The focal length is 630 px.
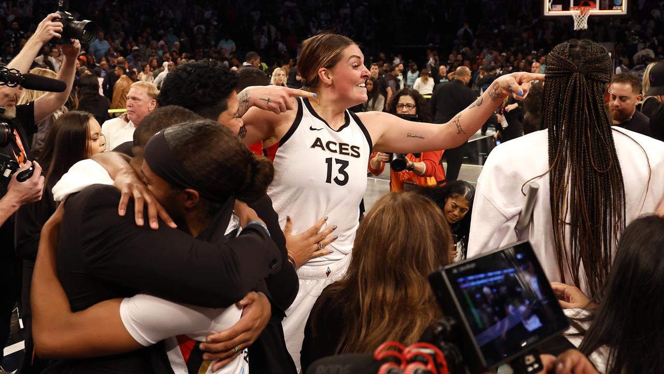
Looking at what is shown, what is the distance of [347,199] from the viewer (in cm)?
265

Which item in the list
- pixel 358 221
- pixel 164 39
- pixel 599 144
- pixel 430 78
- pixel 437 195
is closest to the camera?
pixel 599 144

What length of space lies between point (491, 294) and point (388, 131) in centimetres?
195

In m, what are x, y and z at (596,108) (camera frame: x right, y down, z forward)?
(0.81, -0.24, 1.94)

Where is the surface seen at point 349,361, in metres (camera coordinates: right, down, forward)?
(0.03, 0.26, 0.95)

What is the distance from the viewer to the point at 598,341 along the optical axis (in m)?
1.33

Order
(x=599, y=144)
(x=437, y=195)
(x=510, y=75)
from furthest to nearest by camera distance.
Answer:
(x=437, y=195) > (x=510, y=75) > (x=599, y=144)

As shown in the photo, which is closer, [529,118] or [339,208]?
[339,208]

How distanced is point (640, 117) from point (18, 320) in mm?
4755

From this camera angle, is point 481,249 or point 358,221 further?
point 358,221

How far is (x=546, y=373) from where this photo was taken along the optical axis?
3.67 ft

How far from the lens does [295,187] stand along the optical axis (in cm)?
258

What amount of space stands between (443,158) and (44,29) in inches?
238

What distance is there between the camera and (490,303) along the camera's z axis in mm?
1000

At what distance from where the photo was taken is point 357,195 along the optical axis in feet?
8.84

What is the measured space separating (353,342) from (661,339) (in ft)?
2.50

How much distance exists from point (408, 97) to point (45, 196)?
10.6ft

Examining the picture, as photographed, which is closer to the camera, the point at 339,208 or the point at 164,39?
the point at 339,208

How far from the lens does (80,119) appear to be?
3.22m

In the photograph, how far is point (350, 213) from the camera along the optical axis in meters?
2.71

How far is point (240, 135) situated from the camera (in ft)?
8.57

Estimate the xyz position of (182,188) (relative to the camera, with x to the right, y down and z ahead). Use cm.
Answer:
(-32, 0, 138)

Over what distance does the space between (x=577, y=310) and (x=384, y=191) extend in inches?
246
